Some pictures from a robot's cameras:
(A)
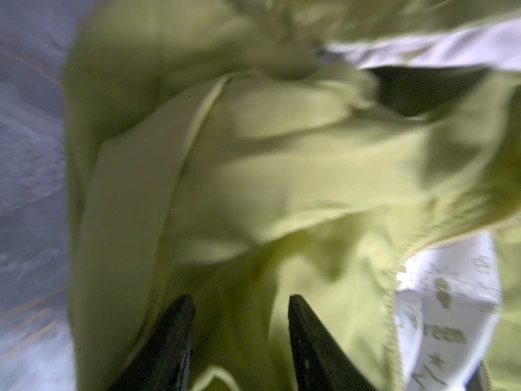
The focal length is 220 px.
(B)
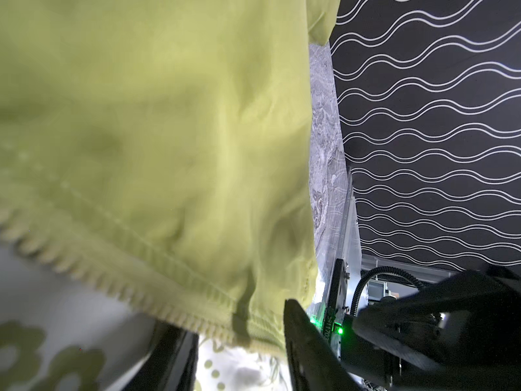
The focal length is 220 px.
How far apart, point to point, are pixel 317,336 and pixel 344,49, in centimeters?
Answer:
It's about 40.7 centimetres.
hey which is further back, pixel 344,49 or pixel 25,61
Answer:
Pixel 344,49 is farther.
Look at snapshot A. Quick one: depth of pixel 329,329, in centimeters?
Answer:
Roughly 12.9 centimetres from the viewpoint.
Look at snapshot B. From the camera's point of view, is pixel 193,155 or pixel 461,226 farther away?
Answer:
My answer is pixel 461,226.
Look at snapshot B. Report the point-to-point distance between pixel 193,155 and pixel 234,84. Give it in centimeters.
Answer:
That's roughly 4.0 centimetres.
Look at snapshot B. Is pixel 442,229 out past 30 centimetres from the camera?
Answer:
yes
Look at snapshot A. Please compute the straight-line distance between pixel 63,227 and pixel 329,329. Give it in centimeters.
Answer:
Somewhere around 14.2 centimetres.
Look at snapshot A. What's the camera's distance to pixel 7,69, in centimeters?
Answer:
It's 7.5 centimetres away.
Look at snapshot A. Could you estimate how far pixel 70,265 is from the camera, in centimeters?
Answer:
It's roughly 8.8 centimetres from the lens.
